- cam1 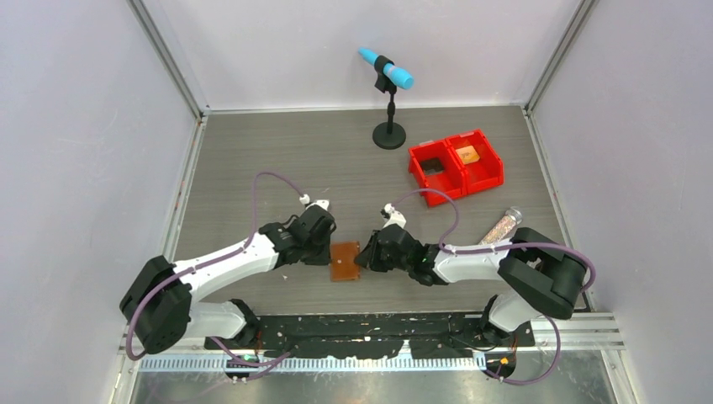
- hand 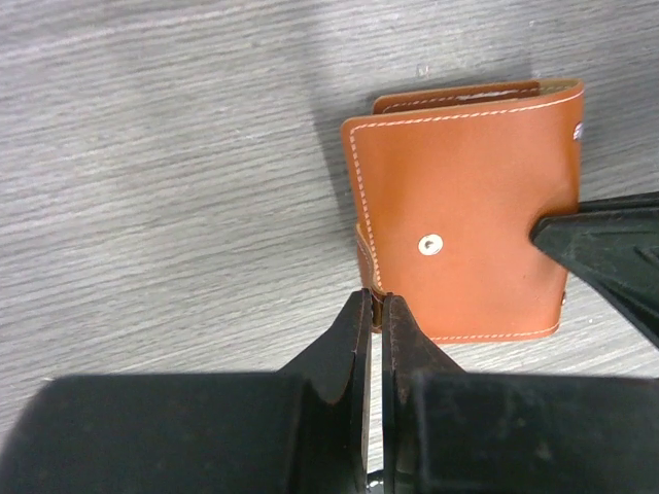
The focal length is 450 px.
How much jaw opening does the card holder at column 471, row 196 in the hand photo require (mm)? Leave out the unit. 82
